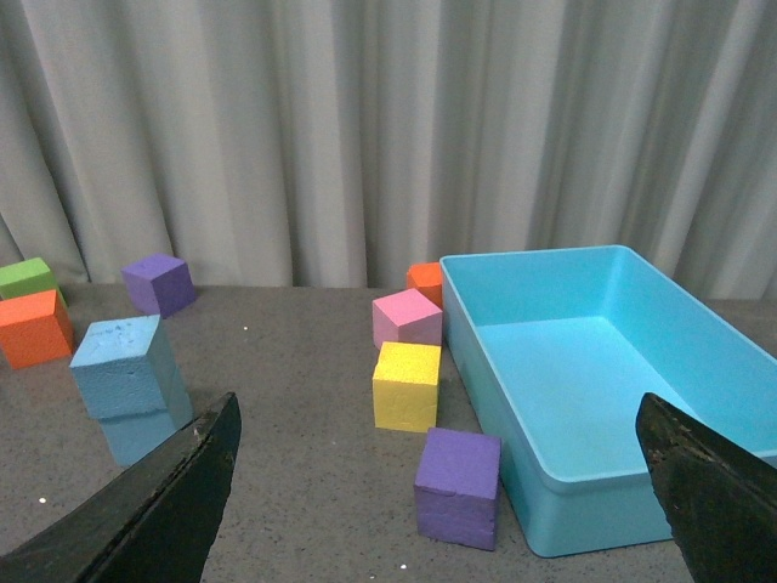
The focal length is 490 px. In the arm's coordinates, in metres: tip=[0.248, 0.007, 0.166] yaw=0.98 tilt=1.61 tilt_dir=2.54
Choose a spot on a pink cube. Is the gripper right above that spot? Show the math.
Pink cube: at (406, 316)
Where the gripper would land: below the picture
Offset right in the picture ≈ 0.006 m
Offset up in the picture ≈ 0.379 m
Picture right, in the arm's axes = (cos(yaw), sin(yaw)) = (cos(0.98), sin(0.98)) = (0.557, 0.830)
Picture up, in the arm's axes = (-sin(yaw), cos(yaw)) = (-0.830, 0.557)
Move = offset right × picture right + offset up × picture up = 0.006 × (0.557, 0.830) + 0.379 × (-0.830, 0.557) = (-0.311, 0.216) m
Goal = tip + move = (0.248, 0.007) + (-0.311, 0.216) = (-0.063, 0.223) m
Distance to move = √((-0.311)² + 0.216²) = 0.379 m
Lined up (within 0.02 m)? 0.379 ≥ 0.02, so no
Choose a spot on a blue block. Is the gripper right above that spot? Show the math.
Blue block: at (123, 364)
Where the gripper would land: below the picture
Offset right in the picture ≈ -0.219 m
Offset up in the picture ≈ 0.228 m
Picture right, in the arm's axes = (cos(yaw), sin(yaw)) = (cos(0.98), sin(0.98)) = (0.557, 0.830)
Picture up, in the arm's axes = (-sin(yaw), cos(yaw)) = (-0.830, 0.557)
Move = offset right × picture right + offset up × picture up = -0.219 × (0.557, 0.830) + 0.228 × (-0.830, 0.557) = (-0.311, -0.055) m
Goal = tip + move = (0.248, 0.007) + (-0.311, -0.055) = (-0.063, -0.048) m
Distance to move = √((-0.311)² + (-0.055)²) = 0.316 m
Lined up (within 0.02 m)? 0.316 ≥ 0.02, so no
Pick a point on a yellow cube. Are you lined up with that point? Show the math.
Yellow cube: at (406, 379)
Where the gripper would land: below the picture
Offset right in the picture ≈ 0.002 m
Offset up in the picture ≈ 0.268 m
Picture right, in the arm's axes = (cos(yaw), sin(yaw)) = (cos(0.98), sin(0.98)) = (0.557, 0.830)
Picture up, in the arm's axes = (-sin(yaw), cos(yaw)) = (-0.830, 0.557)
Move = offset right × picture right + offset up × picture up = 0.002 × (0.557, 0.830) + 0.268 × (-0.830, 0.557) = (-0.221, 0.151) m
Goal = tip + move = (0.248, 0.007) + (-0.221, 0.151) = (0.027, 0.158) m
Distance to move = √((-0.221)² + 0.151²) = 0.268 m
Lined up (within 0.02 m)? 0.268 ≥ 0.02, so no
